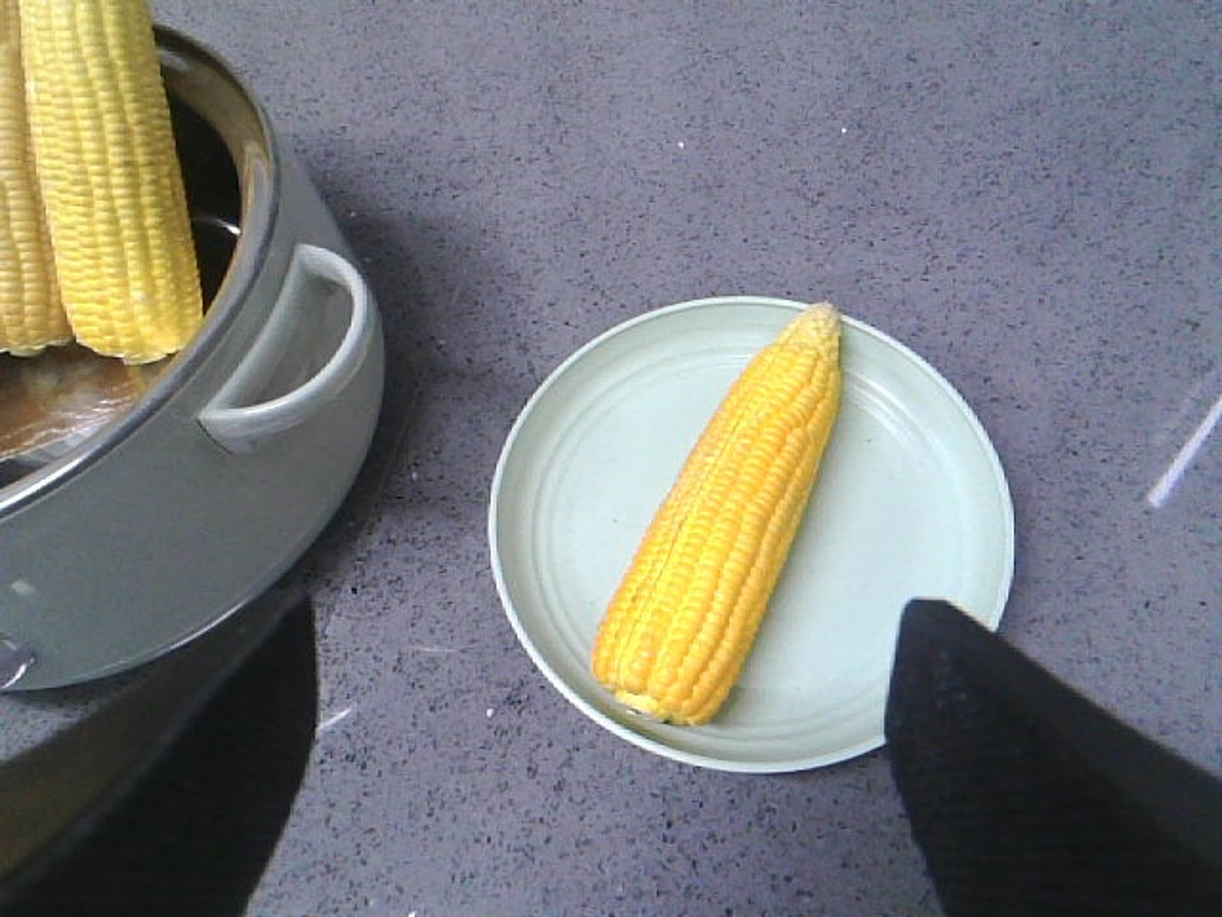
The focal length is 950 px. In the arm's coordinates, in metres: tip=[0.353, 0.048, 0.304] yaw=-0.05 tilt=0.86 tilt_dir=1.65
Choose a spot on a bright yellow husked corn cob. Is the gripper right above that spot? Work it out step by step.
Bright yellow husked corn cob: pixel (690, 602)
Spot straight below the gripper: (694, 837)
Offset right in the picture ≈ 0.002 m
Offset up in the picture ≈ 0.070 m
Picture right, in the arm's axes = (cos(yaw), sin(yaw)) = (cos(-0.05), sin(-0.05)) = (0.999, -0.050)
Picture up, in the arm's axes = (-sin(yaw), cos(yaw)) = (0.050, 0.999)
Move = offset right * picture right + offset up * picture up = 0.002 * (0.999, -0.050) + 0.070 * (0.050, 0.999) = (0.005, 0.070) m
New position = tip + move = (0.353, 0.048) + (0.005, 0.070) = (0.358, 0.118) m
Length of the move = sqrt(0.005^2 + 0.070^2) = 0.070 m
Lined up (within 0.02 m)? 0.070 >= 0.02, so no
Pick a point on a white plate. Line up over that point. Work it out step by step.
White plate: pixel (909, 514)
Spot straight below the gripper: (694, 837)
Offset right in the picture ≈ 0.087 m
Offset up in the picture ≈ 0.117 m
Picture right, in the arm's axes = (cos(yaw), sin(yaw)) = (cos(-0.05), sin(-0.05)) = (0.999, -0.050)
Picture up, in the arm's axes = (-sin(yaw), cos(yaw)) = (0.050, 0.999)
Move = offset right * picture right + offset up * picture up = 0.087 * (0.999, -0.050) + 0.117 * (0.050, 0.999) = (0.093, 0.113) m
New position = tip + move = (0.353, 0.048) + (0.093, 0.113) = (0.446, 0.161) m
Length of the move = sqrt(0.093^2 + 0.113^2) = 0.146 m
Already lined up (within 0.02 m)? 0.146 >= 0.02, so no
